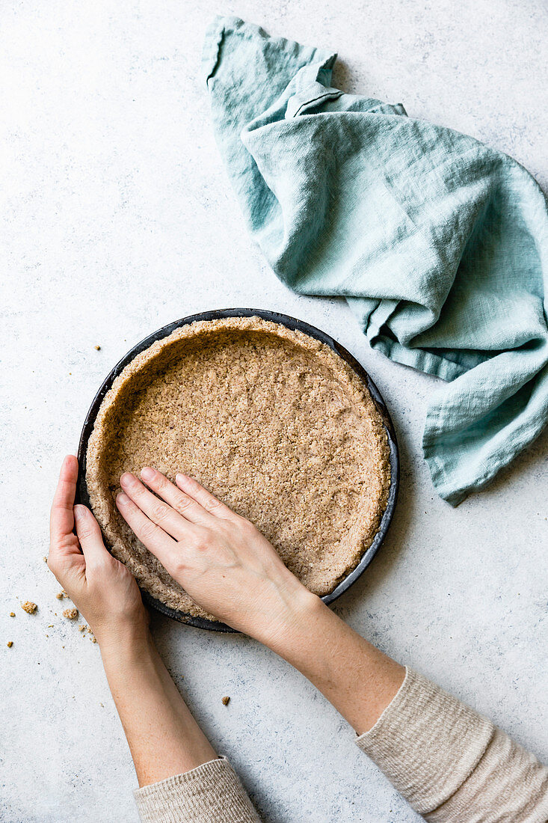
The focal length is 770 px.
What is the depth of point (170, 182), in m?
0.664
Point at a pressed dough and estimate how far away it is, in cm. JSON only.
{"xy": [246, 445], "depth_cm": 63.0}
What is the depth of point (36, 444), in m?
0.656
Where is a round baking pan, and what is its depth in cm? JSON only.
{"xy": [291, 326], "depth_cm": 61.8}
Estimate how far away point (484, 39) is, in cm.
66.5
